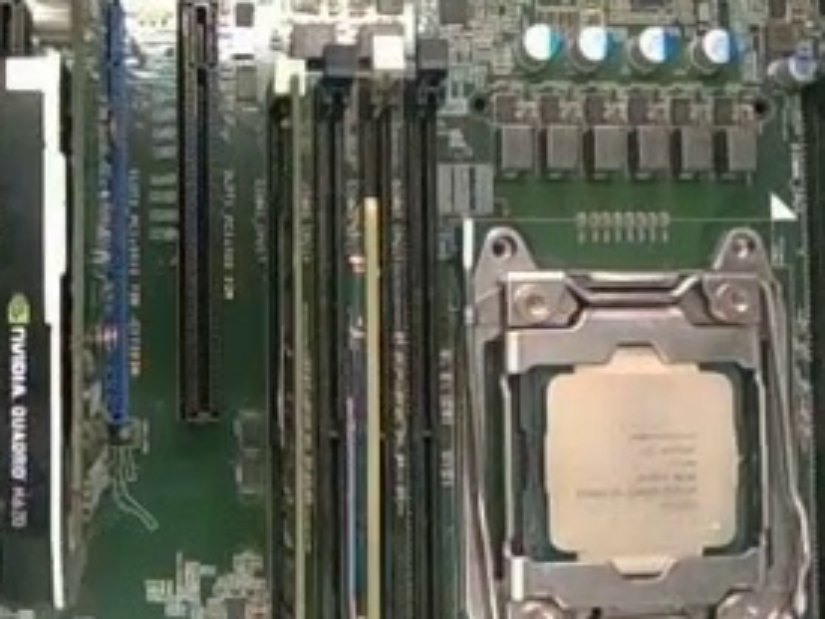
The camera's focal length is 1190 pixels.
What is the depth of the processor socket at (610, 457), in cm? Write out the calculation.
Physical span ≈ 7.6 cm
Edge pixels: (461, 462), (792, 453)
Span in the image = √((792 − 461)² + (462 − 453)²) = 331 px
Distance from the camera = focal length × physical span / span in the image = 1190 × 7.6 / 331 = 27.3 cm
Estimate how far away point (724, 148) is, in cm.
26.6
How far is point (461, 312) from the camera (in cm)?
26.2
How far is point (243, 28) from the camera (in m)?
0.262
